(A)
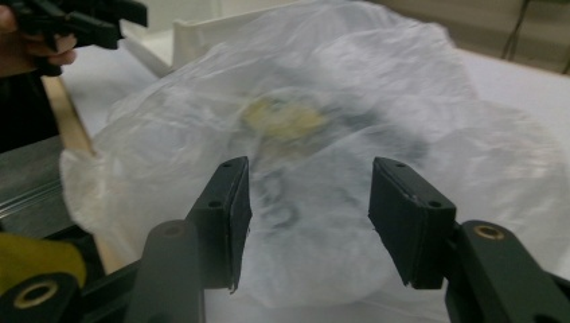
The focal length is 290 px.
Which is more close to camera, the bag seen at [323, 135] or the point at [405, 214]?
the point at [405, 214]
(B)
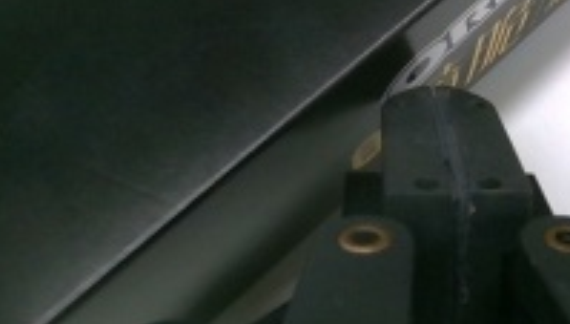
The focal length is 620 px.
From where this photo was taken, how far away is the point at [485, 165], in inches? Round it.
3 in
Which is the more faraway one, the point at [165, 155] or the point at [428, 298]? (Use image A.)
the point at [165, 155]
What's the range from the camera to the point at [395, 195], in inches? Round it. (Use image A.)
3 in
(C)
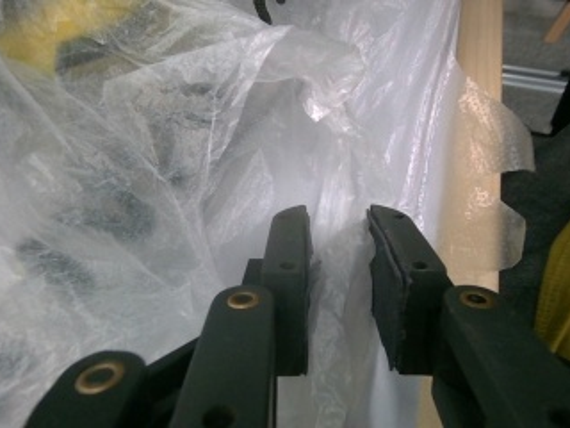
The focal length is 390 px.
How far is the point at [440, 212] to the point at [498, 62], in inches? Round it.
4 in
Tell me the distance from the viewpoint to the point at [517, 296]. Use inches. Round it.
8 in
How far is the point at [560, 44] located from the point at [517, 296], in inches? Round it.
57 in
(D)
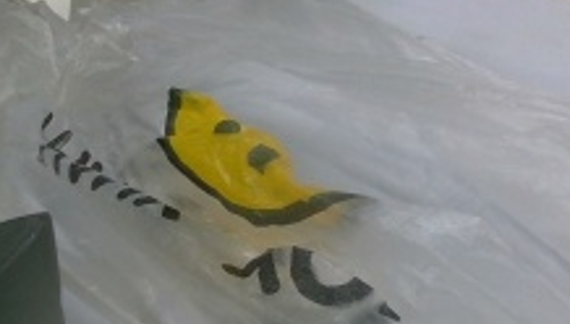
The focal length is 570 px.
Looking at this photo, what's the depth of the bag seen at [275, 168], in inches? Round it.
7 in
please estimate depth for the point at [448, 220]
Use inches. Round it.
9 in
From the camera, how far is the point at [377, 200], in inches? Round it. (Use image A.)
4 in
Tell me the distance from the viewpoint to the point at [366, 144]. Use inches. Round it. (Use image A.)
7 in
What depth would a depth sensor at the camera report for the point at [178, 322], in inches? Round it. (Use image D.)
8 in
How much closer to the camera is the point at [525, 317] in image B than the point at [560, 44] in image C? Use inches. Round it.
46 in
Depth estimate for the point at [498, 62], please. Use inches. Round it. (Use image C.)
7 in
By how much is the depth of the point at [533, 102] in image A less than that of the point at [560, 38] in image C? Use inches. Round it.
36 in
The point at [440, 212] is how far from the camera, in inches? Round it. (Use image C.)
5 in
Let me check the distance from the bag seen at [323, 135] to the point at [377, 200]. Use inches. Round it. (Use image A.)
3 in
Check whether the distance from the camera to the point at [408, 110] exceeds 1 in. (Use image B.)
yes
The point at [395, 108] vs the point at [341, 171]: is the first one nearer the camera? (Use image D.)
no
